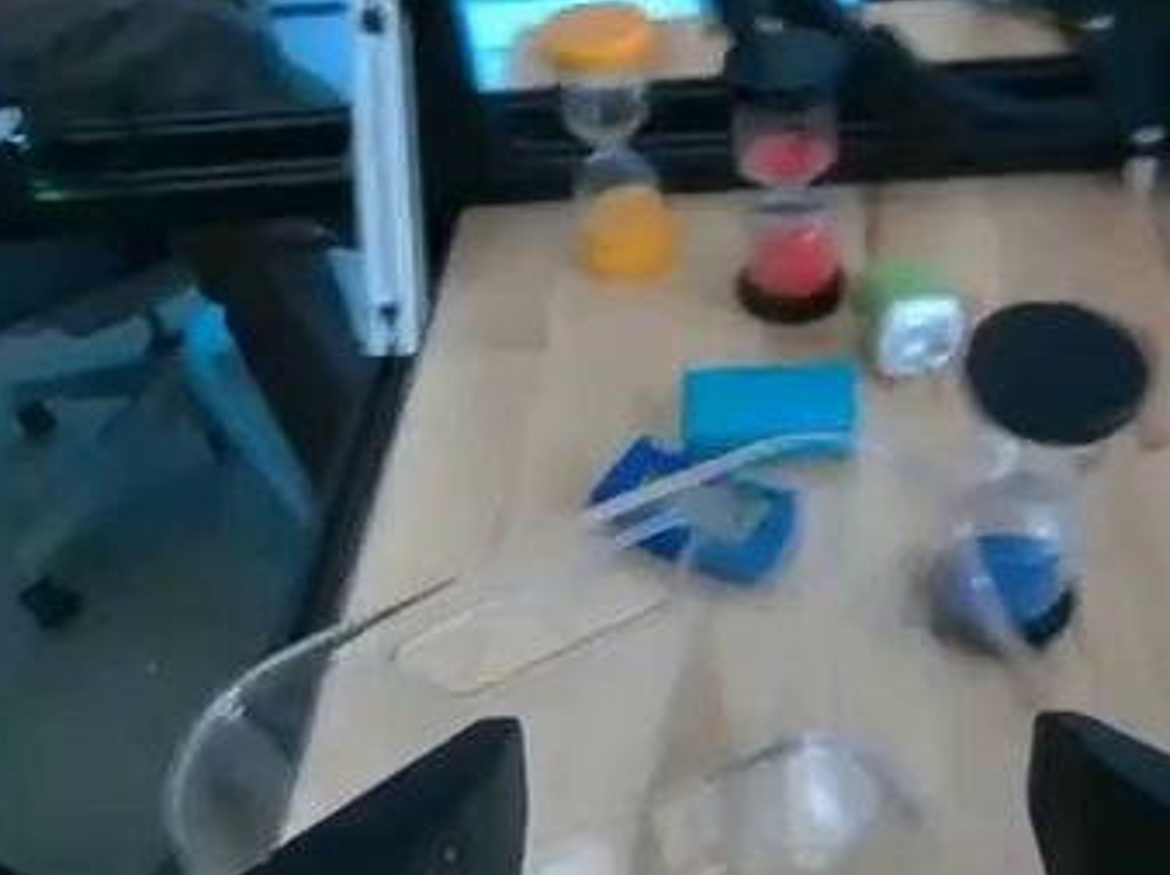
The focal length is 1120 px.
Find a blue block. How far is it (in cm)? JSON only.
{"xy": [745, 402], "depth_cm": 39.9}
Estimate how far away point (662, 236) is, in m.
0.484
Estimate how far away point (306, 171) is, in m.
0.541
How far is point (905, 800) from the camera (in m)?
0.311
